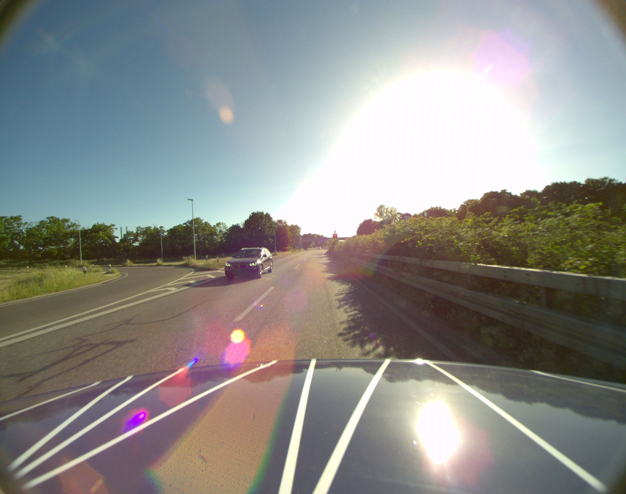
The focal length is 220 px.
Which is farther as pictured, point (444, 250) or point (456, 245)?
point (444, 250)

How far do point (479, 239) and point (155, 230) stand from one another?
77.7 m

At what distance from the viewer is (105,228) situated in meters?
56.2

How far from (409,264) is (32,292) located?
16128mm

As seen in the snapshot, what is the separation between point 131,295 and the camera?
8.92 m

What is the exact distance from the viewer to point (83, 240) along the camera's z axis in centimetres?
5409

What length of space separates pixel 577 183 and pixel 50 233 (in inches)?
5719

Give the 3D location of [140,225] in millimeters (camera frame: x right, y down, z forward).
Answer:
(-51641, -7022, 65393)

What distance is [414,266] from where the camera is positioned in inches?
231

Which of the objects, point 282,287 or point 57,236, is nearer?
point 282,287

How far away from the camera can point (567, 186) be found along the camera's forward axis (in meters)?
71.1

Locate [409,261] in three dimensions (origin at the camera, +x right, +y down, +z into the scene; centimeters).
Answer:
(283, 35, 651)

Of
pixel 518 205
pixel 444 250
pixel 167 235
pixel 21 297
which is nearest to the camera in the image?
pixel 444 250

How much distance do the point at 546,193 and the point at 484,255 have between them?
103787 mm

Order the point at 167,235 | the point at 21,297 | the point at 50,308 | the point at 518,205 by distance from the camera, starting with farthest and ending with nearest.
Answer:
the point at 167,235, the point at 518,205, the point at 21,297, the point at 50,308

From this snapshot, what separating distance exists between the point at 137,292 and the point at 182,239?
228 ft

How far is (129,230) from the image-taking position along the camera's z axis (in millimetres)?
60709

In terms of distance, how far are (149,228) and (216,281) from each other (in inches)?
2547

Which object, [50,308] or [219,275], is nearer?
[50,308]

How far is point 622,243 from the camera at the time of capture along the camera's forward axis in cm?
364

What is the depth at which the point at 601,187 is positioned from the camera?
66093 mm

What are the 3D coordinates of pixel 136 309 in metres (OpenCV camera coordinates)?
(-5.22, 1.75, 6.46)

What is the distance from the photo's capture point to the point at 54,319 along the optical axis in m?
5.97
